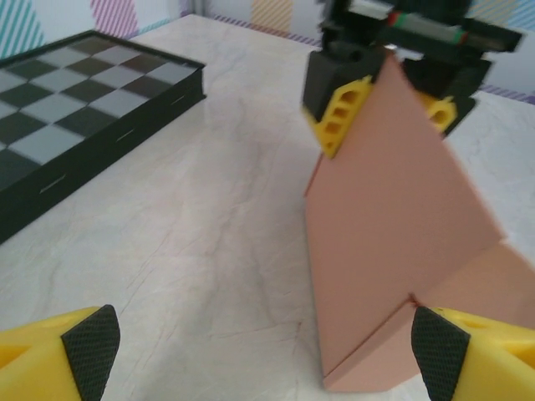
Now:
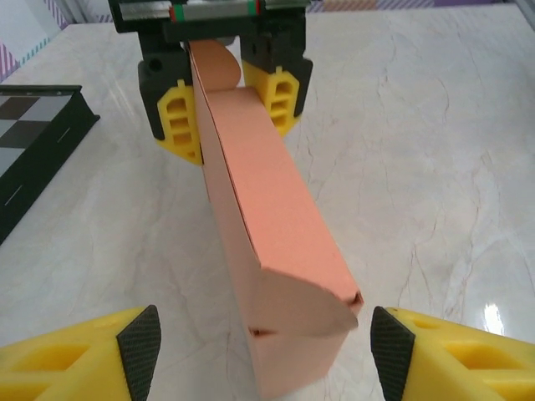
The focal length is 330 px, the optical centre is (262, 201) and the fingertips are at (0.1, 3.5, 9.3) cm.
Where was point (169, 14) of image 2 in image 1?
[386, 18]
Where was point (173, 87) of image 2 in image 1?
[358, 80]
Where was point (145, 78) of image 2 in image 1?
[338, 65]
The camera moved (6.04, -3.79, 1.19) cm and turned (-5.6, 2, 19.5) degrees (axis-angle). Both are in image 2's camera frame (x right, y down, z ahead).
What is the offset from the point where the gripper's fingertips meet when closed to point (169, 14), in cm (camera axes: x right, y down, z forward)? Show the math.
Same point in image 1: (386, 18)
Lens distortion: small
Without the rotation = (386, 18) rotated by (5.6, -2, -19.5) degrees = (304, -56)
Parallax in x = 304 - 169 = 135 px
Pixels from centre = 304 - 262 = 42 px
Depth = (focal length * move right - pixels from centre * move ahead) / parallax = (330 * 6.04 - 42 * 1.19) / 135 = (1993.2 - 49.98) / 135 = 1943.22 / 135 = 14.4 cm
Right of the camera = (x - centre x) * depth / focal length = (169 - 262) * 14.4 / 330 = -4.1 cm
Down from the camera = (y - centre y) * depth / focal length = (14 - 201) * 14.4 / 330 = -8.2 cm
Offset = (right, down, depth) - fingertips = (-4.1, -8.2, 14.4) - (0.1, 3.5, 9.3) = (-4.2, -11.7, 5.1) cm
Would closing now pinch that exact spot? no
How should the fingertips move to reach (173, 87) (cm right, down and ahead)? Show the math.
Same point in image 1: (358, 80)
Lens distortion: small
Without the rotation = (358, 80) rotated by (5.6, -2, -19.5) degrees = (297, 19)
Parallax in x = 297 - 173 = 124 px
Pixels from centre = 297 - 262 = 35 px
Depth = (focal length * move right - pixels from centre * move ahead) / parallax = (330 * 6.04 - 35 * 1.19) / 124 = (1993.2 - 41.65) / 124 = 1951.55 / 124 = 15.7 cm
Right of the camera = (x - centre x) * depth / focal length = (173 - 262) * 15.7 / 330 = -4.2 cm
Down from the camera = (y - centre y) * depth / focal length = (87 - 201) * 15.7 / 330 = -5.4 cm
Offset = (right, down, depth) - fingertips = (-4.2, -5.4, 15.7) - (0.1, 3.5, 9.3) = (-4.3, -8.9, 6.4) cm
Would closing now pinch that exact spot? no
